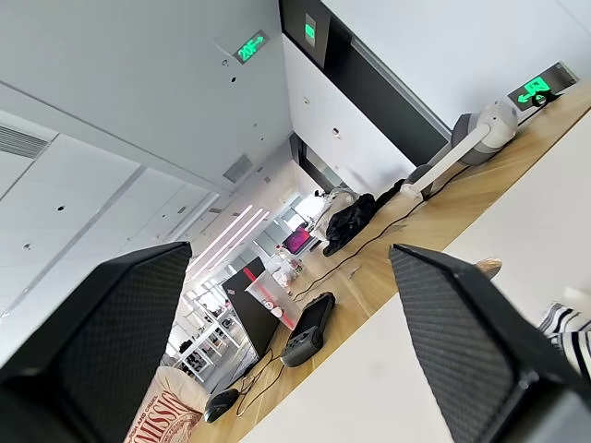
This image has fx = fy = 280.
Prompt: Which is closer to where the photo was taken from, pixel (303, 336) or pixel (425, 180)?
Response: pixel (303, 336)

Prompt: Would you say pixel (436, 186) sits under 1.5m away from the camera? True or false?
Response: True.

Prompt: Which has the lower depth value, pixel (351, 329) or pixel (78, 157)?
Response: pixel (351, 329)

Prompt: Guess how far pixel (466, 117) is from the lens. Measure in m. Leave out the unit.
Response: 0.632

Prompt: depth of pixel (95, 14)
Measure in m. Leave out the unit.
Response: 1.392

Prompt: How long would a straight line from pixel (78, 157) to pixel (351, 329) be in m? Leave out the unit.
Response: 2.440

